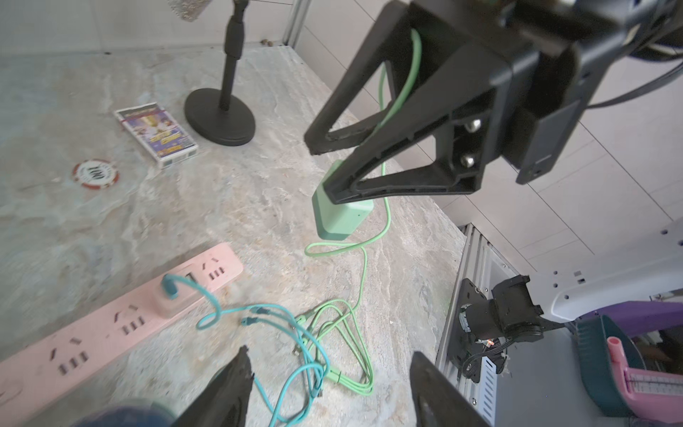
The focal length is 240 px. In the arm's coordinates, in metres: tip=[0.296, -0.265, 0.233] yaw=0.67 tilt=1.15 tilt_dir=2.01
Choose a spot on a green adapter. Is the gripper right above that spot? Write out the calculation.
Green adapter: at (342, 215)
Spot straight below the gripper: (237, 391)
Gap right in the image ≈ 0.015 m
Gap up in the image ≈ 0.083 m
Image right, in the arm's axes = (cos(yaw), sin(yaw)) = (cos(0.67), sin(0.67)) = (0.784, 0.621)
Image up, in the arm's axes = (-sin(yaw), cos(yaw)) = (-0.621, 0.784)
Move = gap right × image right + gap up × image up = 0.015 × (0.784, 0.621) + 0.083 × (-0.621, 0.784) = (-0.040, 0.074) m
Goal = tip + move = (0.296, -0.265) + (-0.040, 0.074) = (0.256, -0.191) m
Length of the move = √((-0.040)² + 0.074²) = 0.084 m
Lined up (within 0.02 m)? 0.084 ≥ 0.02, so no
